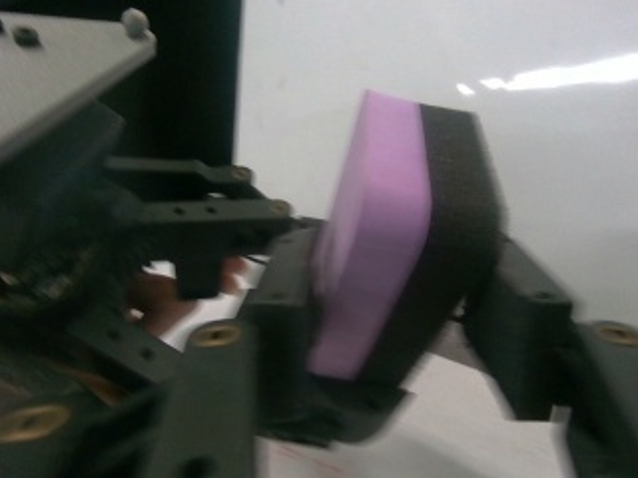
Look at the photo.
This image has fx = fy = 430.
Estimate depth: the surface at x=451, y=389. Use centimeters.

20.2cm.

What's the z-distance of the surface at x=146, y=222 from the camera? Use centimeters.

13.5cm.

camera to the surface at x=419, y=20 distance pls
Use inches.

8.2in.

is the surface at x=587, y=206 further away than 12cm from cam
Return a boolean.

True

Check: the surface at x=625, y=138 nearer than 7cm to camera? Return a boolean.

False

